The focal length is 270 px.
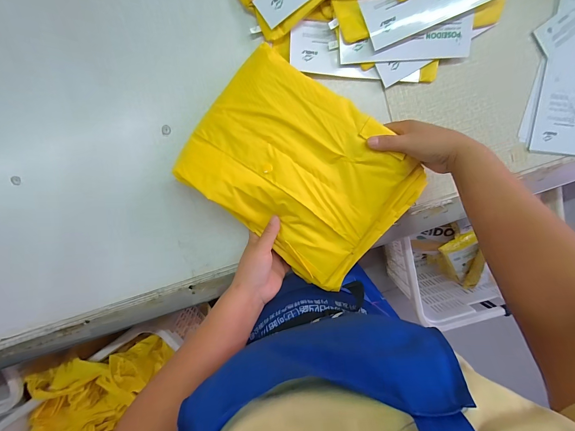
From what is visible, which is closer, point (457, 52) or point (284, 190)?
point (284, 190)

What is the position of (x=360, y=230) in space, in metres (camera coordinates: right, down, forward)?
(0.103, 0.021, 0.382)

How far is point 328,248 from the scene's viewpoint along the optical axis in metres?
0.383

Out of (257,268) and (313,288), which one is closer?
(257,268)

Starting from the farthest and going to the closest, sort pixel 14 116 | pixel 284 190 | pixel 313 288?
1. pixel 14 116
2. pixel 313 288
3. pixel 284 190

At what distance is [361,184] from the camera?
37.0 centimetres

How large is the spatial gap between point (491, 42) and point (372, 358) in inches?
20.49

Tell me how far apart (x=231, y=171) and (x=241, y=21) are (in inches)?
9.54

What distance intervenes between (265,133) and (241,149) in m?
0.040

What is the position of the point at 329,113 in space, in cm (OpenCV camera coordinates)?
(5.6, -13.5, 35.6)

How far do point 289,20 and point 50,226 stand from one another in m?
1.128

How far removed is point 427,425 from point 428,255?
1381mm

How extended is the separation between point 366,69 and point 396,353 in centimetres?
40.4

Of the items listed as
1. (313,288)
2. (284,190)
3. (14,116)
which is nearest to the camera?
(284,190)

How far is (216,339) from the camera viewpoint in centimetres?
32.8

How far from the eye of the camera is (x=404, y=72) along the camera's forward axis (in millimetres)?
426

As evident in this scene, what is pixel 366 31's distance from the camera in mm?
397

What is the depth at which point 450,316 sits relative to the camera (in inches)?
40.46

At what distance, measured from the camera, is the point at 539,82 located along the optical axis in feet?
1.479

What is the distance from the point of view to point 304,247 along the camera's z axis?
0.385 meters

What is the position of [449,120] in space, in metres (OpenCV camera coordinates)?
(0.273, -0.160, 0.452)

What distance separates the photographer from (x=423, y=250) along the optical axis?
1.378 m

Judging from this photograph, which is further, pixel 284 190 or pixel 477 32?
pixel 477 32
